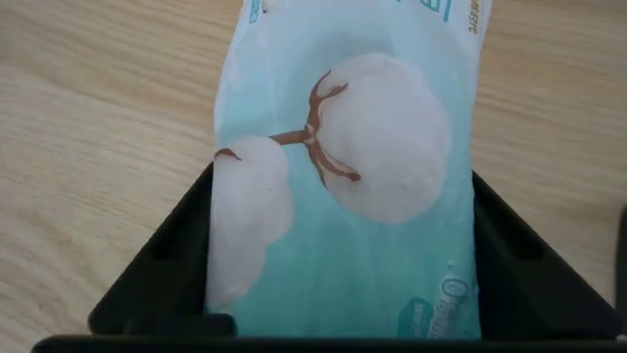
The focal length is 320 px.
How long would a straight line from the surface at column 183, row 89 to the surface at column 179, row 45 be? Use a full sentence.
In the real scene, the surface at column 183, row 89 and the surface at column 179, row 45 are separated by 0.03 meters, point to point.

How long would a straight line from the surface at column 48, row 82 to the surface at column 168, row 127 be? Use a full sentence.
In the real scene, the surface at column 48, row 82 and the surface at column 168, row 127 are separated by 0.09 meters, point to point.

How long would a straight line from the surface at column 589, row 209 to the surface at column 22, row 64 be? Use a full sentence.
In the real scene, the surface at column 589, row 209 and the surface at column 22, row 64 are separated by 0.35 meters, point to point.

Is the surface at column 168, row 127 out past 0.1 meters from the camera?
yep

